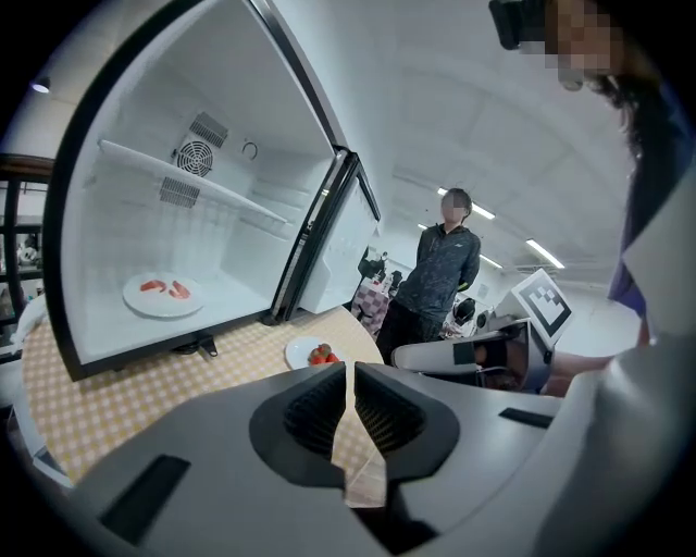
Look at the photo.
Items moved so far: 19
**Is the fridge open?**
Yes, it is open.

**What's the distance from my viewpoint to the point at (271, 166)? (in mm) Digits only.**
371

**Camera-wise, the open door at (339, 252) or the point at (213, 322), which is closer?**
point at (213, 322)

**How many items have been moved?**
19 items

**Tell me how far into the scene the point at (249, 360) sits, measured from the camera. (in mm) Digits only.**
271

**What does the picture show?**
A gripper faces a small open fridge on a table with a checkered cloth, with plates of red food in and beside the fridge and people standing nearby.

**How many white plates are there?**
Two

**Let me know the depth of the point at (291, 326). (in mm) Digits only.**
447

